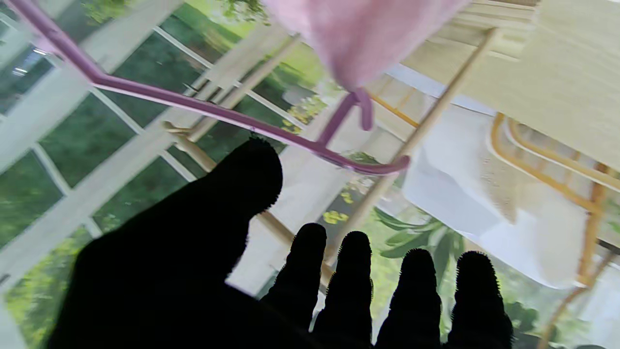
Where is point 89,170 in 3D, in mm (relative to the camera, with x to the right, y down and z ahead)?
(-486, -10, 558)

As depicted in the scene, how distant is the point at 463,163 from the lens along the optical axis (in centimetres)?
46.8

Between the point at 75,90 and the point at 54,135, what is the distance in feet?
0.40

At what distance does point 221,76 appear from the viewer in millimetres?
610

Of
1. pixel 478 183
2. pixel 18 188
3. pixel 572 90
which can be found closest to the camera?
pixel 572 90

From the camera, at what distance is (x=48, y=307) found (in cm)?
45.6

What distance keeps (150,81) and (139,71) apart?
0.151 ft

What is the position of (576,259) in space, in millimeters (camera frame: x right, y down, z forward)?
(377, 123, 379)

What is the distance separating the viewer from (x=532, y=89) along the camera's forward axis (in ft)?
1.12

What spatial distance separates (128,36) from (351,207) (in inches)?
28.42

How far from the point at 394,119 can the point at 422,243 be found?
23.9 cm

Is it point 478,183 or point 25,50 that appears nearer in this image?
point 478,183

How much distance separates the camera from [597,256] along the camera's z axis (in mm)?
374

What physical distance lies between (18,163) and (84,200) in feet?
0.73

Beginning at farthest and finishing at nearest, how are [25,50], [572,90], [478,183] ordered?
[25,50] > [478,183] > [572,90]

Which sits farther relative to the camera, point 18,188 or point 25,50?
point 25,50

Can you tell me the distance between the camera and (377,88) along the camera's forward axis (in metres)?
0.55

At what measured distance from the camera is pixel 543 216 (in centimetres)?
40.8

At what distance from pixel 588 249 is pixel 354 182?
0.36 m

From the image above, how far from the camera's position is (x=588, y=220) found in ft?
1.28

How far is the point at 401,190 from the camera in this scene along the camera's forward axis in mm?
475

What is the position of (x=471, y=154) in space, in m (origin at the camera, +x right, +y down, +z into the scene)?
(0.274, -0.037, 0.469)

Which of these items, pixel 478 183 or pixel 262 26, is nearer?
pixel 478 183
